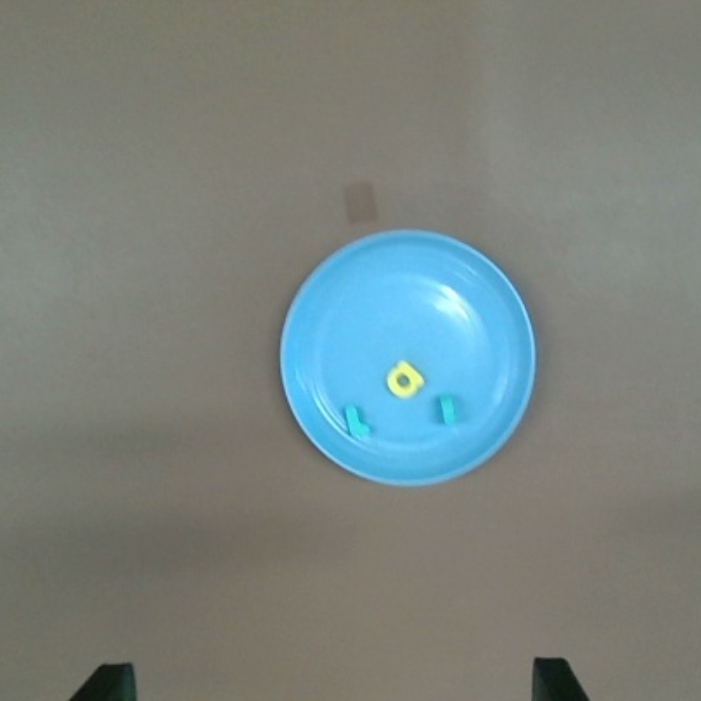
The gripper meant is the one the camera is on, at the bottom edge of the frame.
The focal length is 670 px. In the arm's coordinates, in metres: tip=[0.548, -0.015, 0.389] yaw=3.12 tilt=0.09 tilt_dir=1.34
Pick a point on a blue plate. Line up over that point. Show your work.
Blue plate: at (407, 333)
Spot straight below the gripper: (377, 416)
Error right in the image ≈ 0.026 m
Error up in the image ≈ 0.067 m
Image right, in the arm's axes = (cos(yaw), sin(yaw)) = (cos(3.12), sin(3.12)) = (-1.000, 0.022)
Image up, in the arm's axes = (-sin(yaw), cos(yaw)) = (-0.022, -1.000)
Move = error right × image right + error up × image up = 0.026 × (-1.000, 0.022) + 0.067 × (-0.022, -1.000) = (-0.027, -0.066) m
Goal = tip + move = (0.548, -0.015) + (-0.027, -0.066) = (0.521, -0.081) m
Distance to move = √((-0.027)² + (-0.066)²) = 0.071 m
Lined up to begin with (within 0.02 m)? 0.071 ≥ 0.02, so no
